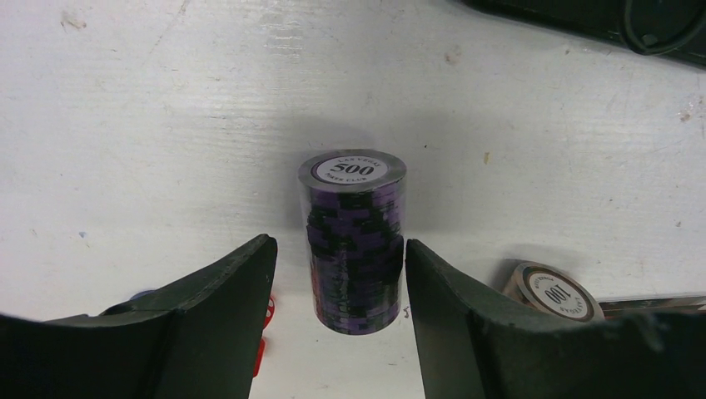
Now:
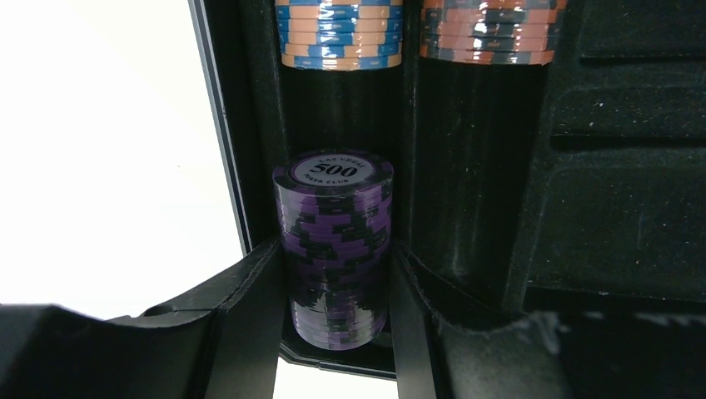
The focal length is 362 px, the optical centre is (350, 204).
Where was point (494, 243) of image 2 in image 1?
out of view
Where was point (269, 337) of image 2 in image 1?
on the gripper
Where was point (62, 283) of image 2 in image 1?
out of view
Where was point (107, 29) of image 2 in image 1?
out of view
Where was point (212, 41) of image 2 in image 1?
out of view
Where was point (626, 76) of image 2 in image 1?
out of view
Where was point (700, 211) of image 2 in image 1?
out of view
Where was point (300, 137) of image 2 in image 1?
out of view
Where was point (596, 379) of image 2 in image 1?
on the gripper
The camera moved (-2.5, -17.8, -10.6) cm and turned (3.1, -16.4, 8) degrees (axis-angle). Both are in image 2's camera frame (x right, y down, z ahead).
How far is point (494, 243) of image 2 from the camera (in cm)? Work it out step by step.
In image 1: out of view, so can't triangulate
Estimated depth ~ 15.2 cm
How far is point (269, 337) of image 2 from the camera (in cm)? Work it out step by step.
In image 1: it moves with the camera, so can't triangulate
Estimated depth ~ 11.1 cm
